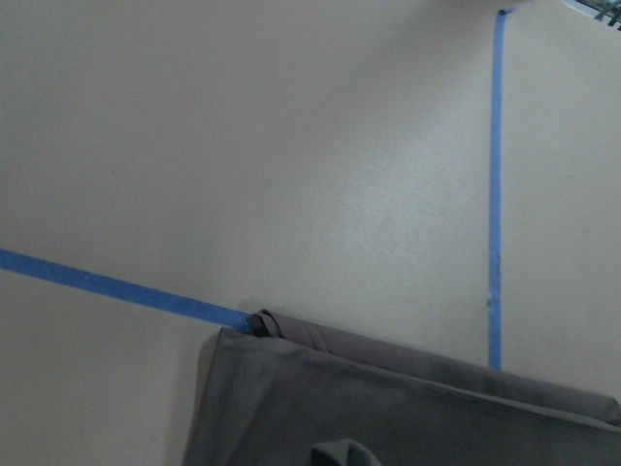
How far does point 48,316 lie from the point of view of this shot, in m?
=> 0.23 m
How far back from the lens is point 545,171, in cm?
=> 38 cm
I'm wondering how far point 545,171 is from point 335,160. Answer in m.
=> 0.19 m
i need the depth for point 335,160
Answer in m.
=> 0.32 m
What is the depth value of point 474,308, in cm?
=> 31 cm
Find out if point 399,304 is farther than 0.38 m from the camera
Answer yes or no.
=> no
